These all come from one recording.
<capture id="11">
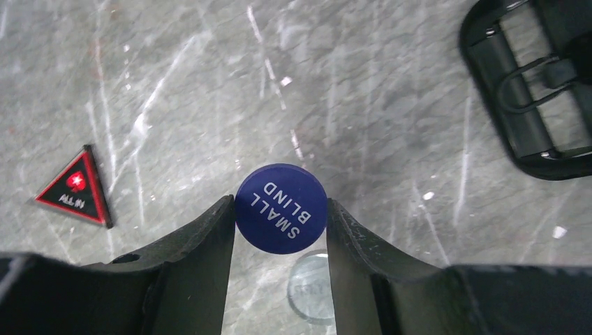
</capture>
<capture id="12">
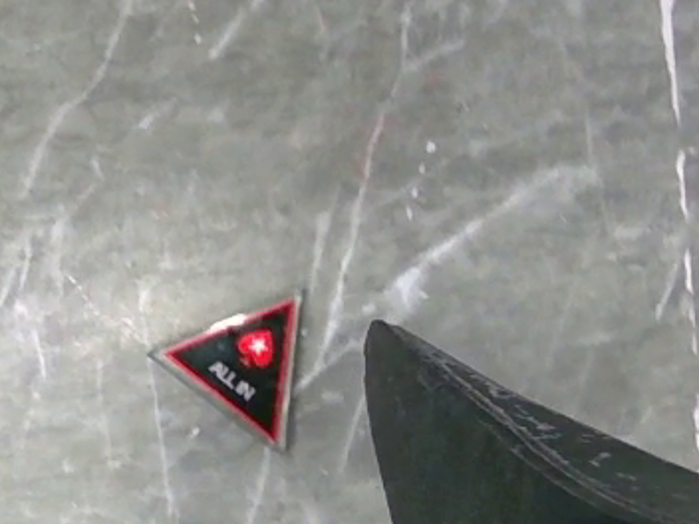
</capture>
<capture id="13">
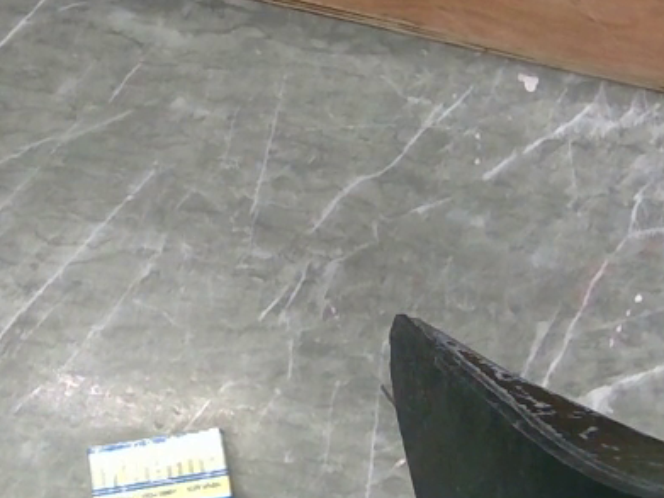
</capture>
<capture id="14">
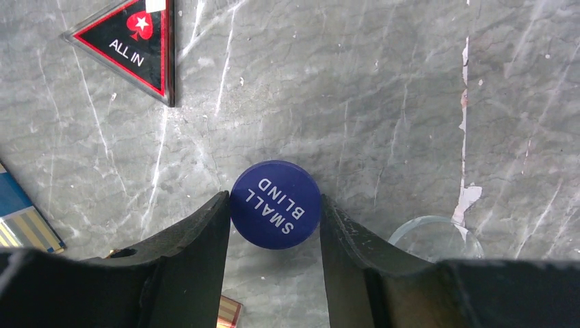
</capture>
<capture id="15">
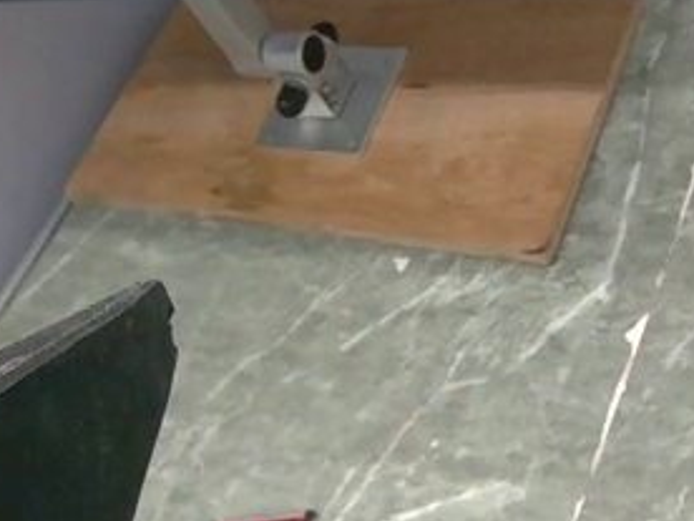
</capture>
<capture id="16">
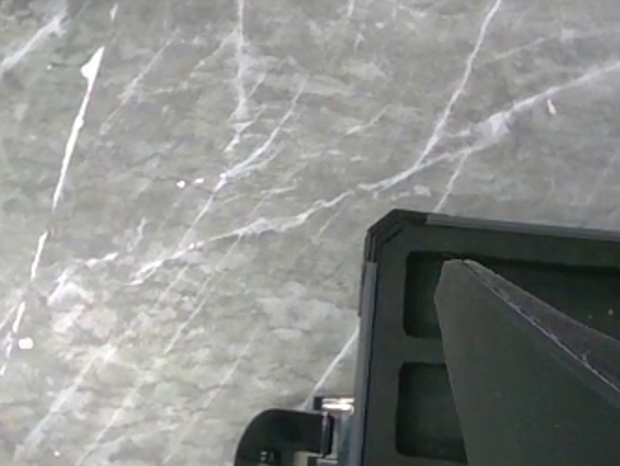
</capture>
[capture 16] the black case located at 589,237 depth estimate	0.384 metres
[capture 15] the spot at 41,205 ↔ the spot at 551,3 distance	0.476 metres
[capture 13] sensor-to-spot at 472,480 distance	0.107 metres
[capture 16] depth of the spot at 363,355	0.378 metres
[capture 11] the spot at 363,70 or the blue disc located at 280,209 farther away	the spot at 363,70
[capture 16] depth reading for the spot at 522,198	0.443 metres
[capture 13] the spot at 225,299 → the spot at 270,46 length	0.156 metres
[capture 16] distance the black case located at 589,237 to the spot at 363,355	0.116 metres
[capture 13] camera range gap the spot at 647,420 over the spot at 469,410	0.295 metres
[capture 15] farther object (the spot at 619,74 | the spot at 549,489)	the spot at 619,74
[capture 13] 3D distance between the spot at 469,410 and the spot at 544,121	0.365 metres
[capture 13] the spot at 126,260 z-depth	0.386 metres
